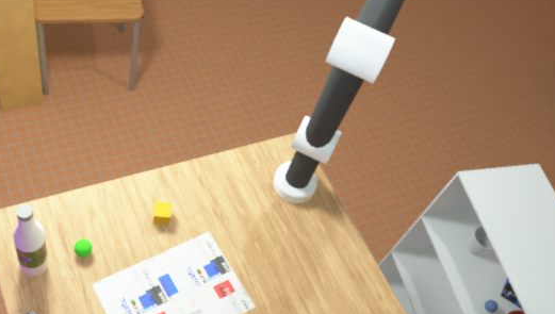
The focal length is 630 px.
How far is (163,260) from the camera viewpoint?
140.9 cm

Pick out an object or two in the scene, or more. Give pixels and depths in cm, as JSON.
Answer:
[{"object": "cube", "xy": [162, 213], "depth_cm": 143.4}, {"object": "bottle", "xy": [30, 243], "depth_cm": 120.2}]

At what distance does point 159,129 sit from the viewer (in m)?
2.763

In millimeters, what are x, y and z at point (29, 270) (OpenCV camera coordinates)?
(-525, 241, 1293)

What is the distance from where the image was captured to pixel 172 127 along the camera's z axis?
109.69 inches

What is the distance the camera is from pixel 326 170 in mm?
2852

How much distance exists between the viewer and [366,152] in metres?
2.971

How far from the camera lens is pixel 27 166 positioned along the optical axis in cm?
249.8

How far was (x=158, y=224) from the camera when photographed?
1.457m

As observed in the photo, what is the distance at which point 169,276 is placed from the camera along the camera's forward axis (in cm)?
139.1
